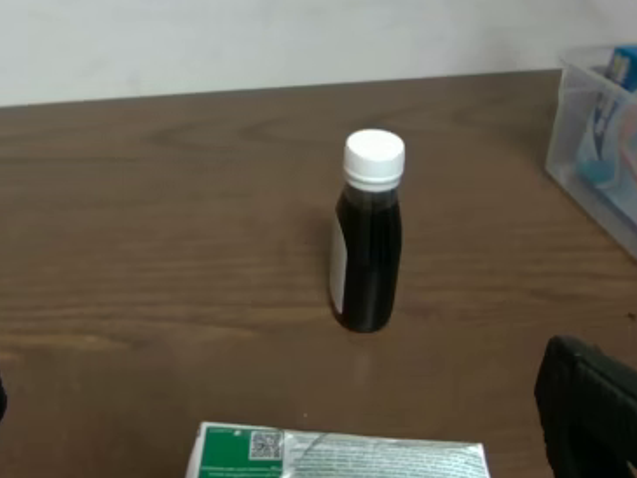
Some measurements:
(1) Which sideways direction, right or left, would not bring the gripper nearer to the bottle at pixel column 369, row 222 as the camera sees it?
Solution: Left.
(2) Were the bottle at pixel column 369, row 222 dragged directly away from the gripper, would it drift left or right in this view?
Solution: Right.
